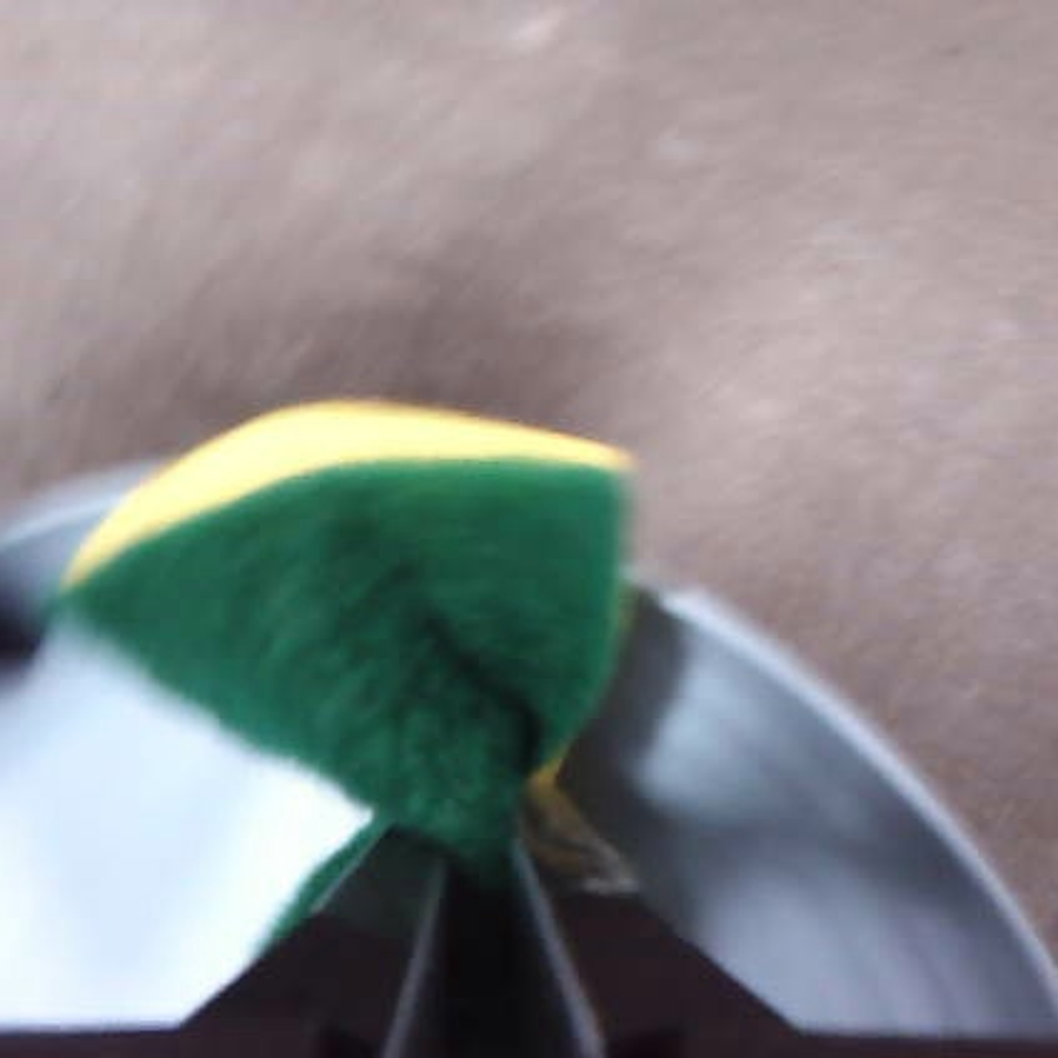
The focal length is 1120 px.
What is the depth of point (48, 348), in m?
0.336
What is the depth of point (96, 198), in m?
0.353
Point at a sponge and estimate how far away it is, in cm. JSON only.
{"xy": [373, 585], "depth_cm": 12.1}
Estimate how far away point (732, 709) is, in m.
0.213
